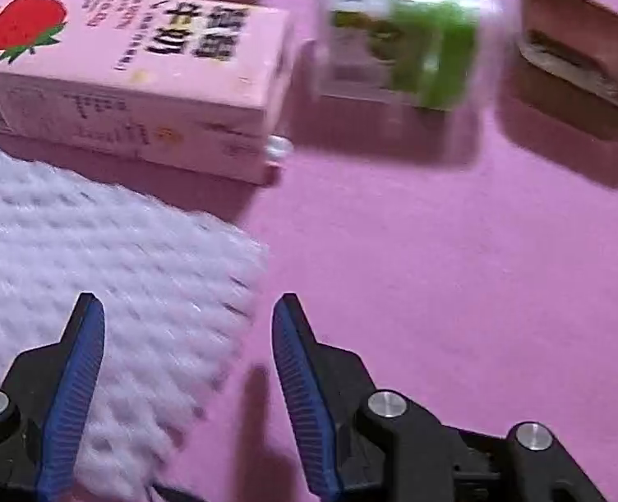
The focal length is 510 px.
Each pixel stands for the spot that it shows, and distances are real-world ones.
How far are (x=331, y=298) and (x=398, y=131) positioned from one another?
0.071m

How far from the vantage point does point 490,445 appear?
0.083m

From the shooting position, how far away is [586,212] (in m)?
0.177

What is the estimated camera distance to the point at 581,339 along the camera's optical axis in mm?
156

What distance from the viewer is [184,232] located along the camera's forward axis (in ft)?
0.494

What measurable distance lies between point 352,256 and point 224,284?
0.139 ft

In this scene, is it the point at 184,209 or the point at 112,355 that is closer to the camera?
the point at 112,355

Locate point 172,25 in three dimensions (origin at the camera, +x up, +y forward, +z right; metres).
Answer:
(0.075, 0.150, -0.043)

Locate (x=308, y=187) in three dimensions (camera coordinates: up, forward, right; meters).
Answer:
(0.021, 0.172, 0.000)

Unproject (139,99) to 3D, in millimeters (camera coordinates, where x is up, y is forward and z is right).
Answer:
(45, 141, -50)

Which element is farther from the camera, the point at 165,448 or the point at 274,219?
the point at 274,219

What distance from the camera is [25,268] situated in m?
0.135

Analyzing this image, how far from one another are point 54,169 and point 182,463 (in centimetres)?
10.3

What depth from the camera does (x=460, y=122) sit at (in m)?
0.190

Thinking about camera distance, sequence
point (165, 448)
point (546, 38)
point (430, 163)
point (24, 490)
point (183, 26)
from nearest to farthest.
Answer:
point (24, 490) → point (165, 448) → point (183, 26) → point (430, 163) → point (546, 38)

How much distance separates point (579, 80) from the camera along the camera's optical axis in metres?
0.179

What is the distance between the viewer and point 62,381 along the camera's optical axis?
83mm

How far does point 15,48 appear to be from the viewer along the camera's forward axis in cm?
14.1

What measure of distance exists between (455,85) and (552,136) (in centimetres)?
5.6

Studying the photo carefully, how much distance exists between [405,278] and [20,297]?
0.388 ft

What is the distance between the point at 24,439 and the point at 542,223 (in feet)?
0.567

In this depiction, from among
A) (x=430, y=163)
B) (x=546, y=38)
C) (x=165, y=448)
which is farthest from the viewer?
(x=546, y=38)

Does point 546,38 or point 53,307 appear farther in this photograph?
point 546,38
